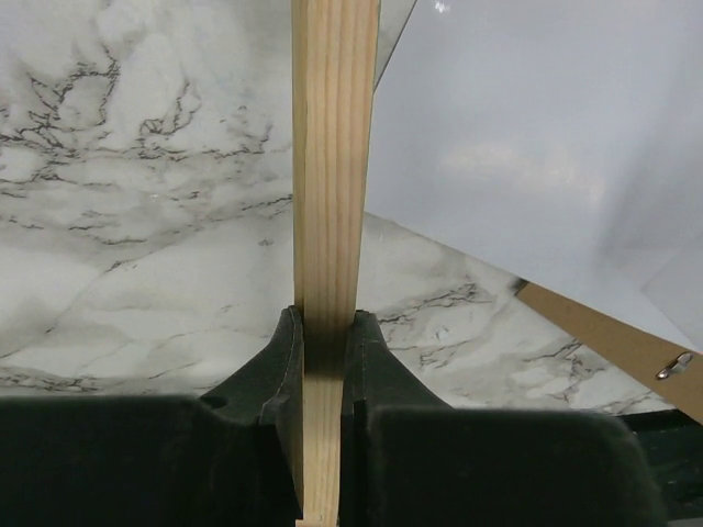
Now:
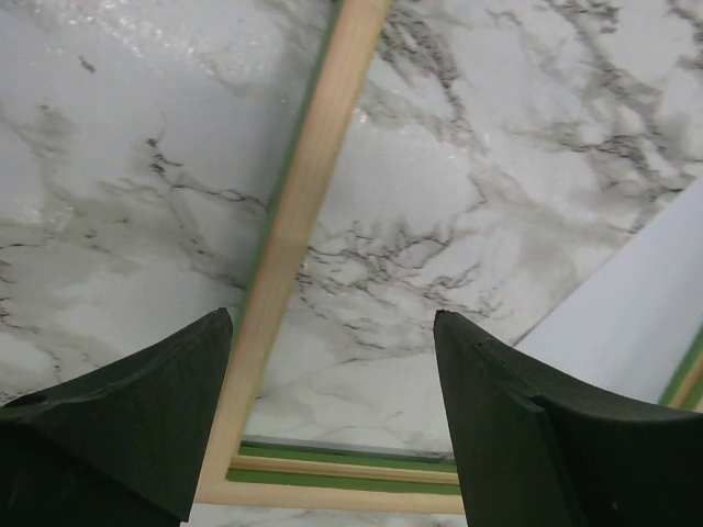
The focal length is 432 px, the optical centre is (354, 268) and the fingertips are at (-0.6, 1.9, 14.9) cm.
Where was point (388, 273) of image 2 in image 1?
[67, 147]
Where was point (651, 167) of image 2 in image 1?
out of view
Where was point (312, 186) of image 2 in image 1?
out of view
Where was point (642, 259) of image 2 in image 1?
out of view
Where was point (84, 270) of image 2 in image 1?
out of view
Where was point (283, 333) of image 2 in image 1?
[9, 258]
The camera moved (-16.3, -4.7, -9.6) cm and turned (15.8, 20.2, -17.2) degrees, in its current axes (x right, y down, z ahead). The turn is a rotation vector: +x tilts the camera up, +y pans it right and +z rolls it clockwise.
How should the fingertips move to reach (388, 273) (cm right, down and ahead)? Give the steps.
In image 1: (67, 147)
Lens distortion: small
Without the rotation = (67, 147) rotated by (-15.8, -20.2, 17.2) degrees = (-138, 122)
Shift in x = -138 - 388 = -526 px
Pixels from centre = -138 - 354 = -492 px
Depth = (focal length × move right - pixels from centre × move ahead) / shift = (432 × (-16.3) - (-492) × (-9.6)) / (-526) = (-7041.6 - 4723.2) / (-526) = -11764.8 / (-526) = 22.4 cm
Right of the camera = (x - centre x) × depth / focal length = (388 - 354) × 22.4 / 432 = 1.8 cm
Down from the camera = (y - centre y) × depth / focal length = (273 - 268) × 22.4 / 432 = 0.3 cm
From the fingertips = (right, down, depth) - fingertips = (1.8, 0.3, 22.4) - (-0.6, 1.9, 14.9) = (2.4, -1.6, 7.5) cm
Would the fingertips close on that exact spot? no
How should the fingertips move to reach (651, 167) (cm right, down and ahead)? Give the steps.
In image 1: out of view, so can't triangulate
Depth by eye ≈ 24.8 cm
Right of the camera ≈ 17.3 cm
Down from the camera ≈ -5.9 cm
From the fingertips = (right, down, depth) - fingertips = (17.3, -5.9, 24.8) - (-0.6, 1.9, 14.9) = (17.9, -7.8, 9.9) cm
Would the fingertips close on that exact spot? no
